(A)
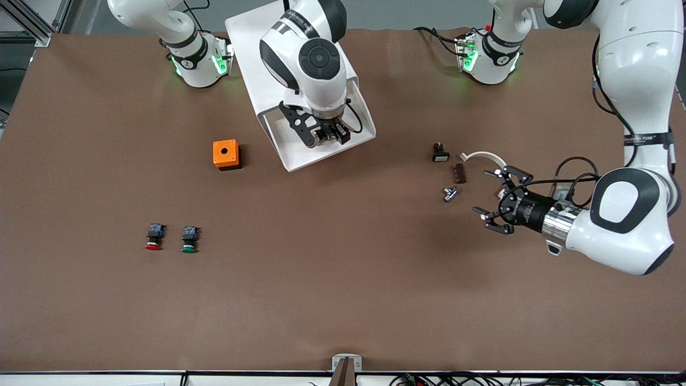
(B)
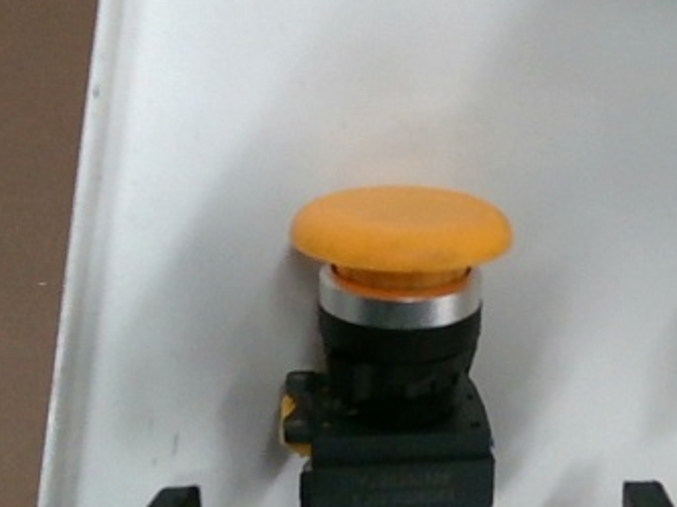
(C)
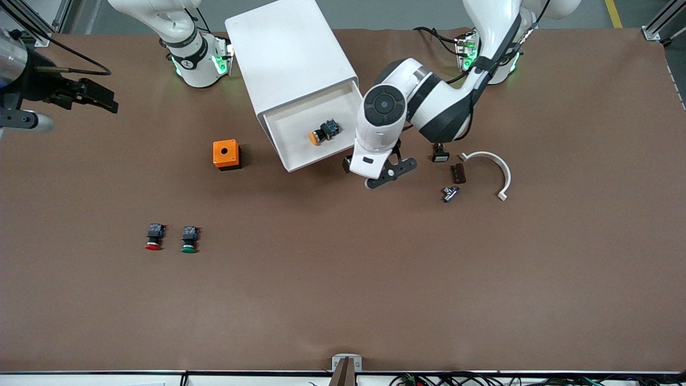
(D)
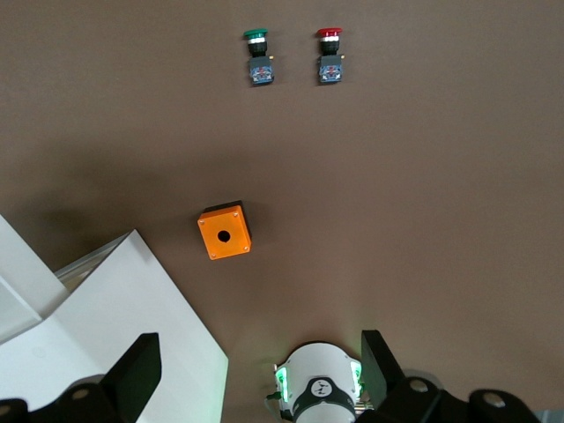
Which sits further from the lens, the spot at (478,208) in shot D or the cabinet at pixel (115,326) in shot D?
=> spot at (478,208) in shot D
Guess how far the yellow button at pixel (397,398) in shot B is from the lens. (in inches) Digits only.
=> 5.3
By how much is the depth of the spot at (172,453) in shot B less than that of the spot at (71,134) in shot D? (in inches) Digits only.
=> 16.7
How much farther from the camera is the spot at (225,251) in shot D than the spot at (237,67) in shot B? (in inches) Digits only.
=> 17.9
